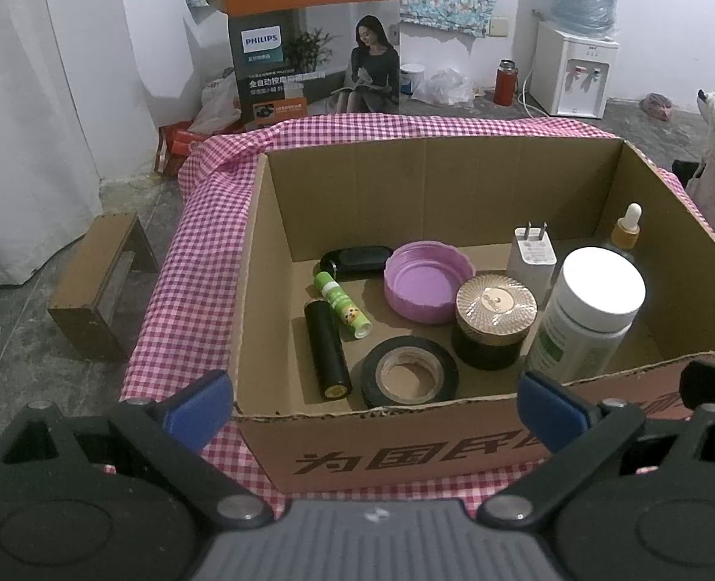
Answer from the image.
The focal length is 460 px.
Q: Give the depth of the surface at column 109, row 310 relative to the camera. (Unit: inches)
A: Approximately 34.6 inches.
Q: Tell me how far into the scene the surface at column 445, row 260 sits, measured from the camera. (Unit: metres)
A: Approximately 0.381 metres.
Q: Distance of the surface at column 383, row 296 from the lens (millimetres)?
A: Approximately 376 millimetres.
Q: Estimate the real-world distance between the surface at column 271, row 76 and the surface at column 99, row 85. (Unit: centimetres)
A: Approximately 61.8 centimetres.
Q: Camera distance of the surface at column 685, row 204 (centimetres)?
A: Approximately 27.2 centimetres.
